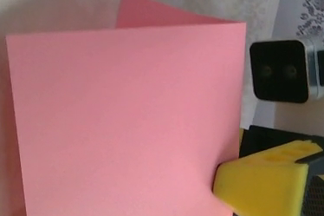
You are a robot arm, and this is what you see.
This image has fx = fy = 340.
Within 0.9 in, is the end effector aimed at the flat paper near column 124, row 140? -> Yes
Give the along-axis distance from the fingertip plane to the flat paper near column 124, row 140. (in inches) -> 1.2 in
